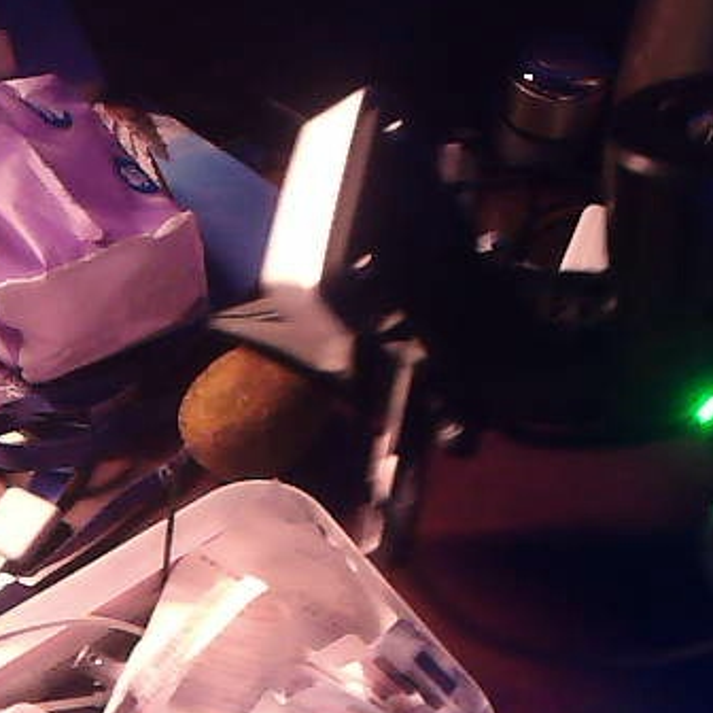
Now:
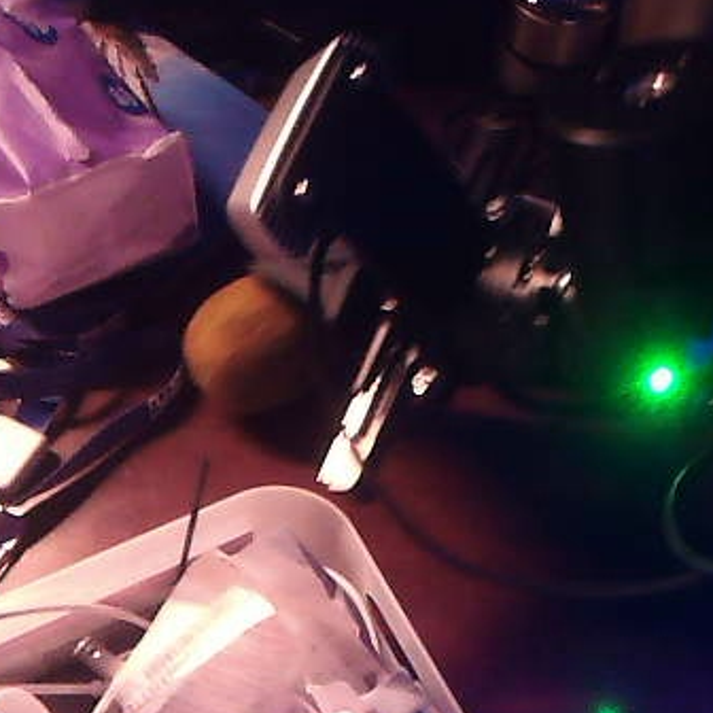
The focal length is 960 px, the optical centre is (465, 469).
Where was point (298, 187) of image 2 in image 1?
moved
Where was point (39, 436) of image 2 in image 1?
[52, 506]
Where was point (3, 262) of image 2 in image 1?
[18, 338]
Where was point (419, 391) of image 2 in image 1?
moved
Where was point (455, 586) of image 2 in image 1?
[461, 650]
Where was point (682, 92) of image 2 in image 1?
moved
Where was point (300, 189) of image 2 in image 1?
moved
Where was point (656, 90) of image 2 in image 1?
moved
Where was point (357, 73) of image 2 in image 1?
moved
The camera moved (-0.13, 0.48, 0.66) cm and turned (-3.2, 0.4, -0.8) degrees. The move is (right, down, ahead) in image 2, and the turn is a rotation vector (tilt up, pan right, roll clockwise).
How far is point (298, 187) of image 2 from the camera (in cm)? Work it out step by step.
In image 1: it moved, so can't triangulate
Depth ≈ 30.1 cm
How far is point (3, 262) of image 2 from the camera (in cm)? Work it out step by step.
In image 1: (18, 338)
Lens distortion: small
With the camera's turn undone = (18, 338) rotated by (3.2, -0.4, 0.8) degrees = (8, 276)
Parallax in y = 276 - 262 = 14 px
Pixels from centre = 276 - 469 = -193 px
Depth = (focal length × move down - pixels from centre × move ahead) / parallax = (960 × 0.48 - (-193) × 0.66) / 14 = (460.8 - (-127.38)) / 14 = 588.18 / 14 = 42.0 cm
